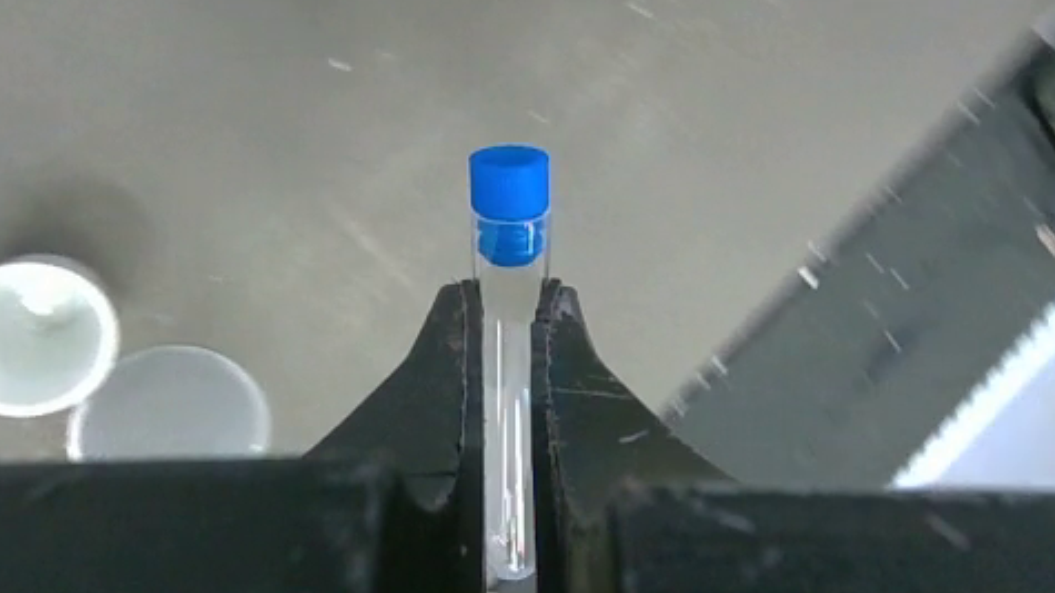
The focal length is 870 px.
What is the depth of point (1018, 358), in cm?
41.4
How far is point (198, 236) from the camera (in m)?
0.287
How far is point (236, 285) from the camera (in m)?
0.294
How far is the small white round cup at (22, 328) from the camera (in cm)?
25.1
